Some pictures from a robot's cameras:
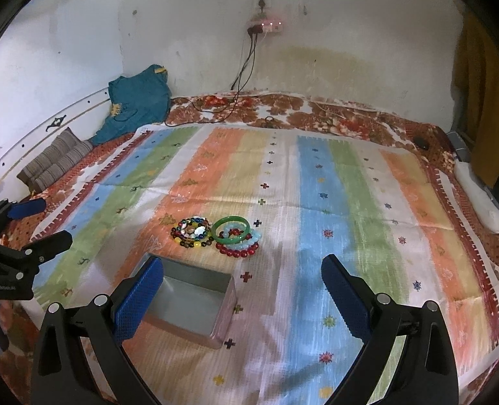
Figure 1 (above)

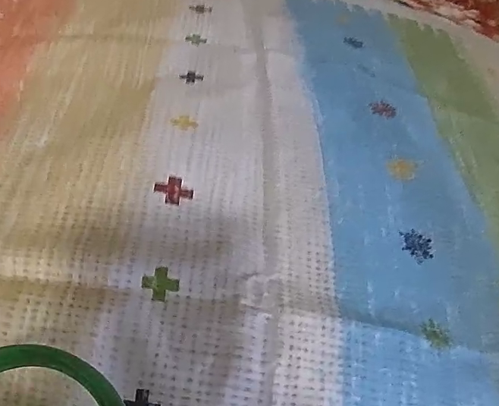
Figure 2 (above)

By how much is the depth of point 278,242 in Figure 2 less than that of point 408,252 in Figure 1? 7.9 centimeters.
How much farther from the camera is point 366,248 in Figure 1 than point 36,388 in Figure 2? 17.0 centimeters.
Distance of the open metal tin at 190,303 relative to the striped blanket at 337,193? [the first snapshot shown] 39.8 centimeters.
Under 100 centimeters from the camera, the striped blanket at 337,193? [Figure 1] Yep.
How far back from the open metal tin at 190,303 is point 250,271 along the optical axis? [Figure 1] 4.9 centimeters.
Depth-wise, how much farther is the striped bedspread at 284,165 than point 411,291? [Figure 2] 3.7 centimeters.
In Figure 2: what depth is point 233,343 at 19.3 centimeters.
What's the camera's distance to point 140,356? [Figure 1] 18.5 centimeters.
